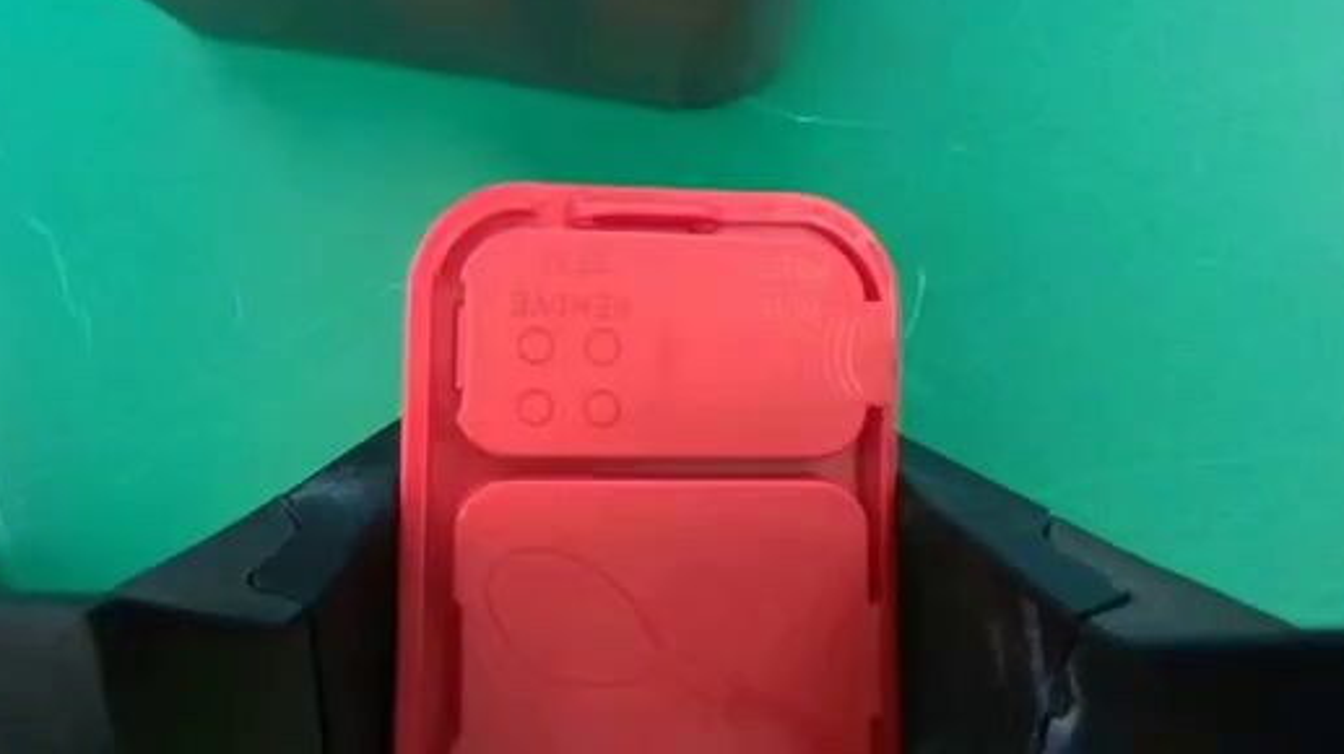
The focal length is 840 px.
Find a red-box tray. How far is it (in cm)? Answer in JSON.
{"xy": [651, 440], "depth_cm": 7.5}
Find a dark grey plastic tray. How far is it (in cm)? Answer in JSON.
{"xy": [651, 22], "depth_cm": 16.6}
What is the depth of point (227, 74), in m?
0.231
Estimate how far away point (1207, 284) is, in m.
0.162
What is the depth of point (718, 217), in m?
0.080
